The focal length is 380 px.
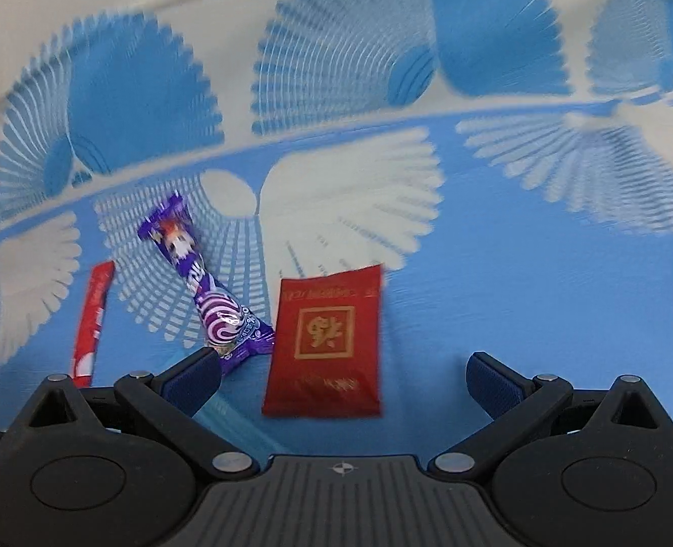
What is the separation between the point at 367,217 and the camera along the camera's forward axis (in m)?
0.225

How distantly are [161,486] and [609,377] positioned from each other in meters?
0.173

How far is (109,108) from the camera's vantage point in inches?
9.46

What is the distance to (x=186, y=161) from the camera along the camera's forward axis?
0.869 feet

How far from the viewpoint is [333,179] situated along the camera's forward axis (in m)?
0.249

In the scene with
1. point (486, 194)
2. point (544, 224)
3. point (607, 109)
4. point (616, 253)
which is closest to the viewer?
point (616, 253)

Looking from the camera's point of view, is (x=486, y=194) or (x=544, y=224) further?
(x=486, y=194)

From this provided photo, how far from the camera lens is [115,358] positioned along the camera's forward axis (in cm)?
20.3

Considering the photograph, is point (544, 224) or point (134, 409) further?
point (544, 224)

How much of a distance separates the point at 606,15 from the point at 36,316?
571mm

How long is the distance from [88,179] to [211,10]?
6.62 inches

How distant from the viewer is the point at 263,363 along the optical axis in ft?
0.594

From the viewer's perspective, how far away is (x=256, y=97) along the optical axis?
0.251 meters

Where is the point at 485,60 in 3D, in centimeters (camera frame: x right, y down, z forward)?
(11.6, -16.6, 24.5)

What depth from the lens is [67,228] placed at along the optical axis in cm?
26.5

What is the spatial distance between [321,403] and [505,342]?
0.088 m

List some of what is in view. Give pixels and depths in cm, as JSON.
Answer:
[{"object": "thin blue packet", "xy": [227, 418], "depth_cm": 16.5}, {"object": "purple bar", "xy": [201, 289], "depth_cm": 19.0}, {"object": "flat red packet", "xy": [329, 341], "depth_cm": 17.8}, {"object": "red stick packet", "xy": [93, 324], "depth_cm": 22.2}]

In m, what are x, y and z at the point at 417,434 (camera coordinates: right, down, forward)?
(0.033, 0.067, 0.144)
